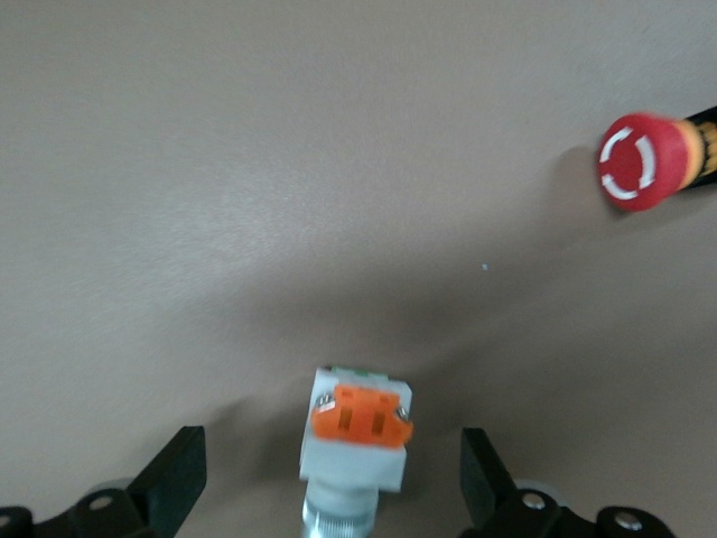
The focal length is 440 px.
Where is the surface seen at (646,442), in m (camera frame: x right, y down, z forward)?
(0.135, 0.080, 0.203)

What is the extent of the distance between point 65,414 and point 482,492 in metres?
0.163

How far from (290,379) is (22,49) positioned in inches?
6.69

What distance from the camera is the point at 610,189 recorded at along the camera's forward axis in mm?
195

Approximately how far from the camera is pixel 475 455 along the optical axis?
0.130 metres

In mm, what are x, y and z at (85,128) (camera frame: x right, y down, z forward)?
(-112, -59, 174)

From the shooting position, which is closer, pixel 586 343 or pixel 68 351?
pixel 68 351

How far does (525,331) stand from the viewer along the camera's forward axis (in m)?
0.196

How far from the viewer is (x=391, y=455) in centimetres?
16.4

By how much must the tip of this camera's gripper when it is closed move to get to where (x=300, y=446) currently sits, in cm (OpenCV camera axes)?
(-1.6, 1.2, 2.2)

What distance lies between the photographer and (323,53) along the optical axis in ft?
0.604

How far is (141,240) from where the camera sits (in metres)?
0.177

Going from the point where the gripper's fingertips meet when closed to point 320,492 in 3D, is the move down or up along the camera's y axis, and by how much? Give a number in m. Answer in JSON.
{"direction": "down", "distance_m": 0.021}

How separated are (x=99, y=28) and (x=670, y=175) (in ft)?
0.775

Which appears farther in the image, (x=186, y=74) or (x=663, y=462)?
(x=663, y=462)

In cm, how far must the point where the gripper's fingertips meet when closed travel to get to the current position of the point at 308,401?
2.6

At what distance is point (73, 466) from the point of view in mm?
175

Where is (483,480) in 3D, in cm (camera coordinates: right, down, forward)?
(3.4, 5.7, 12.0)

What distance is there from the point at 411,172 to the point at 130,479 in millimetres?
175

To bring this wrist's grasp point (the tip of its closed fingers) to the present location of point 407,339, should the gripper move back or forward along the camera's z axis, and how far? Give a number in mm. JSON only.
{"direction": "forward", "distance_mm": 26}

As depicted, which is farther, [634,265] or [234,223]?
[634,265]

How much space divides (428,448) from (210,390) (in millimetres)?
98

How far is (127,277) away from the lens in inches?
6.95

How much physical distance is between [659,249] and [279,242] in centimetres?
17.6

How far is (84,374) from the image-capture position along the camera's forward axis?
0.575 ft
